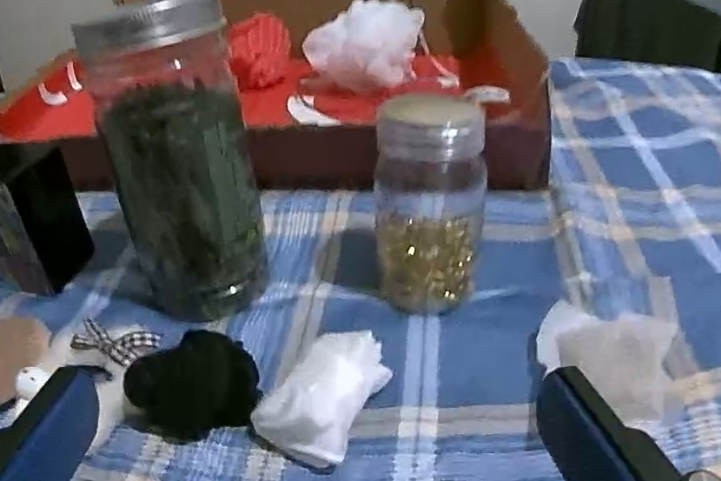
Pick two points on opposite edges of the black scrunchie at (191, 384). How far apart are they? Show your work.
Physical span ≈ 3.0 cm
Edges: (173, 346), (217, 428)
Span in the image = √((217 - 173)² + (428 - 346)²) = 93 px
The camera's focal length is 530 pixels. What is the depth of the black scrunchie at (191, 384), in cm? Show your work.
Distance = focal length · physical span / span in the image = 530 · 3.0 / 93 = 17.1 cm
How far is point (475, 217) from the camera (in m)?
0.19
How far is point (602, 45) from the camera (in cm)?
109.7
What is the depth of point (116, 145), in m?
0.18
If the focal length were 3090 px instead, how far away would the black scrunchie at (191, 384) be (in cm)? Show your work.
Distance = focal length · physical span / span in the image = 3090 · 3.0 / 93 = 99.7 cm
